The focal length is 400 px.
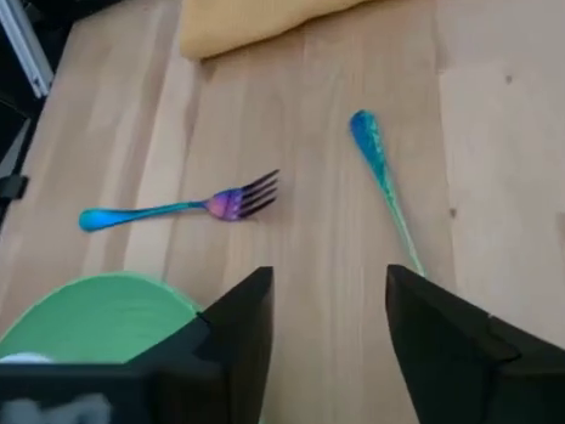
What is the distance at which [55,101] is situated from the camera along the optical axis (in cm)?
44.2

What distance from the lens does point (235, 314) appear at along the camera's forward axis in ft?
0.25

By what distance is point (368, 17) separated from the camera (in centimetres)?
27.9

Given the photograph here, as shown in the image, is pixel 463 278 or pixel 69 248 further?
pixel 69 248

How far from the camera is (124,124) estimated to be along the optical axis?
1.199 ft

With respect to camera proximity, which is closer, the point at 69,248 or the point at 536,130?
the point at 536,130

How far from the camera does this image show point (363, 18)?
0.920 ft

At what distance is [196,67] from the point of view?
0.35m

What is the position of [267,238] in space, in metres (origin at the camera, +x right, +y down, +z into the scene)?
(-0.009, 0.017, 0.250)

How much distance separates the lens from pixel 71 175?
0.38 meters

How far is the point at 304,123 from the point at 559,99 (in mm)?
147

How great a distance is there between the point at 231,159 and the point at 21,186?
25.2cm

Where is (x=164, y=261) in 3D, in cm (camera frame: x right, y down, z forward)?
(-8.4, 3.6, 28.2)

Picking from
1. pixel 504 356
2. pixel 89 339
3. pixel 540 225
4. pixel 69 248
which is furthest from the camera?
pixel 69 248

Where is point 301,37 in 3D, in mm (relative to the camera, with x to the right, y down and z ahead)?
(15, -134, 302)

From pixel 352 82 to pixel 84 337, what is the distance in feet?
0.83

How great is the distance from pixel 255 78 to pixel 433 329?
0.887 ft

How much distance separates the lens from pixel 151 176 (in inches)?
12.66

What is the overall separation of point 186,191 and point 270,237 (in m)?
0.09

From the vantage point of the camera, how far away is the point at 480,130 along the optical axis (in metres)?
0.21

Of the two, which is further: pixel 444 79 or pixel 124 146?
pixel 124 146

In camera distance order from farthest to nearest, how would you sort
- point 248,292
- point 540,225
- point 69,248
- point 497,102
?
1. point 69,248
2. point 497,102
3. point 540,225
4. point 248,292

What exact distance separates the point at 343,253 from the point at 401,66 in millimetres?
128
